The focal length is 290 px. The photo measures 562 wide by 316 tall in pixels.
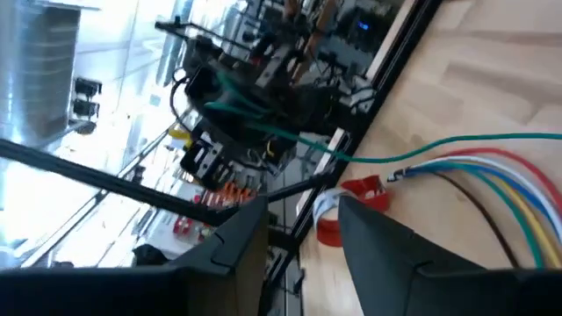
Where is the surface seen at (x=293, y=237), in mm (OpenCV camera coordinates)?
(36, 220, 763)

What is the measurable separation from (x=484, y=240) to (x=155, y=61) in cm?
524.8

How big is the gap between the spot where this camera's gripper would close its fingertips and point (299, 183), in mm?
581

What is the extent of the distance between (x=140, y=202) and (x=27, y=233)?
11.278 ft

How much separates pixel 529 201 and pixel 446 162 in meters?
0.109

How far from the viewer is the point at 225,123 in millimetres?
255

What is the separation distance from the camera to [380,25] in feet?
8.103

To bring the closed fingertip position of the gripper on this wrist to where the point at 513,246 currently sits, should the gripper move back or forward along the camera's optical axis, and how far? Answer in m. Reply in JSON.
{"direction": "forward", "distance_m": 0.137}

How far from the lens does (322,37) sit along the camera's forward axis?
1.974m

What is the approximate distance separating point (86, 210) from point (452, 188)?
4.292 metres

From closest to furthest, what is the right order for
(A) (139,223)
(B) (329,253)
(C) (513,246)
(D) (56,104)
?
(C) (513,246)
(B) (329,253)
(D) (56,104)
(A) (139,223)

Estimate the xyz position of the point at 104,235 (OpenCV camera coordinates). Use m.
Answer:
(-2.468, 1.126, 3.957)

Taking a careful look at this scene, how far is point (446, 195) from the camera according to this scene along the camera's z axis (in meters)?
0.338

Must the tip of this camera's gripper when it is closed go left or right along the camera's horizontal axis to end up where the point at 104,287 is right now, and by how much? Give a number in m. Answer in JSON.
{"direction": "left", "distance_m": 0.032}

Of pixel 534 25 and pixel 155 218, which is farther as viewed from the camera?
pixel 155 218

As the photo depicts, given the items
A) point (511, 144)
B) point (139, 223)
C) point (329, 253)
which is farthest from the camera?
point (139, 223)

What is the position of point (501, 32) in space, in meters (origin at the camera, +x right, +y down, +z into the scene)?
(0.274, -0.153, 0.349)

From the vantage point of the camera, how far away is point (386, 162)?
19.68 inches

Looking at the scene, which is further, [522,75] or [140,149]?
[140,149]

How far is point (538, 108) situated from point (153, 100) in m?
5.118

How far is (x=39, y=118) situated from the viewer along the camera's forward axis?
2755mm

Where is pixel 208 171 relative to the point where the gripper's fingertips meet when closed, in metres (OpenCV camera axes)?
(-0.092, 0.000, 0.214)

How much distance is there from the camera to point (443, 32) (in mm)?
474

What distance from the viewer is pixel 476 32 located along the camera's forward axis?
15.55 inches

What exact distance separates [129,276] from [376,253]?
2.39 inches

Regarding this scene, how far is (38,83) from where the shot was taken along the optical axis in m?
2.601

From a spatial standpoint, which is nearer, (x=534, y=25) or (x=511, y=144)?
(x=511, y=144)
